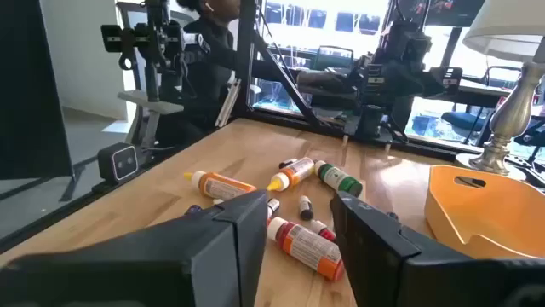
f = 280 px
[INFO] sensor-to-point (379,204) distance: 1.5 ft
[INFO] farther target (point (79,106), point (278,200)): point (79,106)
[INFO] point (57,35) distance from viewpoint: 8.6 ft
